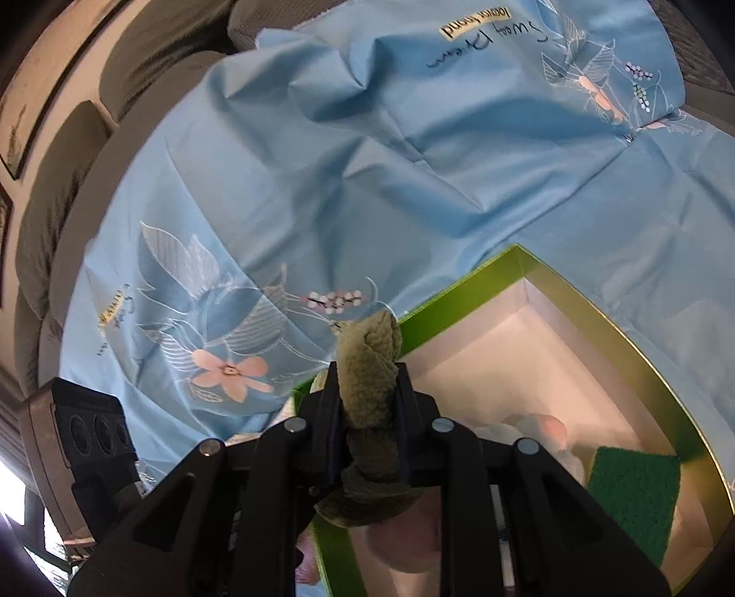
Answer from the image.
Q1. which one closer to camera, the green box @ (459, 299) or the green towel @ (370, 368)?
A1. Should be the green towel.

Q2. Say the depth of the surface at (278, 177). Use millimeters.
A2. It's roughly 207 millimeters from the lens.

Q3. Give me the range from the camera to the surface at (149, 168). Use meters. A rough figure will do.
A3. The depth is 0.20 meters.

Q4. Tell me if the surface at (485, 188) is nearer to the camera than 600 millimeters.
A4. Yes.

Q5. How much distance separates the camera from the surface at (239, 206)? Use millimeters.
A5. 209 millimeters or so.

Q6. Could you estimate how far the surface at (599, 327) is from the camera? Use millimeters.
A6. Roughly 124 millimeters from the viewpoint.

